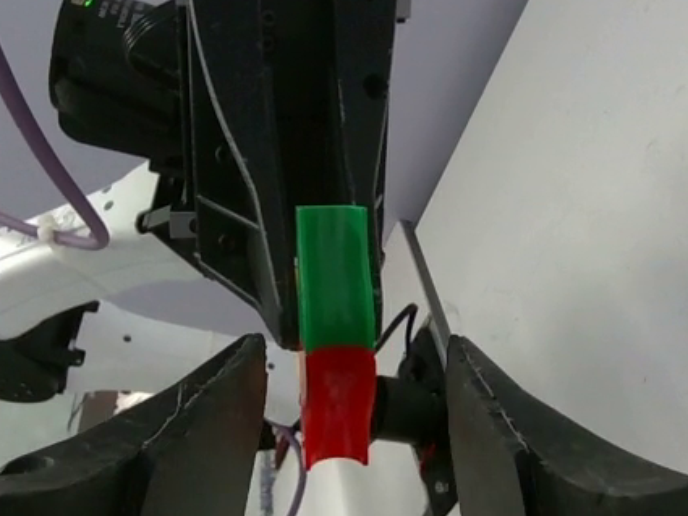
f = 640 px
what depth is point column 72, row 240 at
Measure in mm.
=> 383
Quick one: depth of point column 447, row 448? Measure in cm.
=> 59
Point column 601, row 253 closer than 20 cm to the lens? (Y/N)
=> N
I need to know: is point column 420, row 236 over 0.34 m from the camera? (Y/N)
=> Y
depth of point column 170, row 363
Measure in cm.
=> 52
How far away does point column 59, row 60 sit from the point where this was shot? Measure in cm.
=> 27
